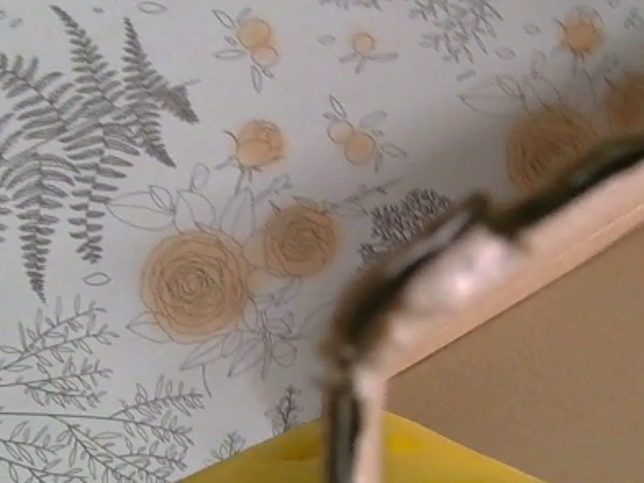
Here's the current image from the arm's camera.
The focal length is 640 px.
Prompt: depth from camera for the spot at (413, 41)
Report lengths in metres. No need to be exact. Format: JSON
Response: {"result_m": 0.25}

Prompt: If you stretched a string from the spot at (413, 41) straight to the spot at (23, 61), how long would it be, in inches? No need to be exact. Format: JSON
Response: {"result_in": 6}

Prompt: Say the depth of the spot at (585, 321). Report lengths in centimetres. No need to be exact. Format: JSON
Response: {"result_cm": 24}

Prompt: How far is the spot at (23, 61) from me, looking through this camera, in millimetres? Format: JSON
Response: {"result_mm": 243}

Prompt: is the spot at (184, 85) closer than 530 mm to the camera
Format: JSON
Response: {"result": true}

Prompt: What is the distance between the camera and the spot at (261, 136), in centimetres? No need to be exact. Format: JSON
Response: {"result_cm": 24}

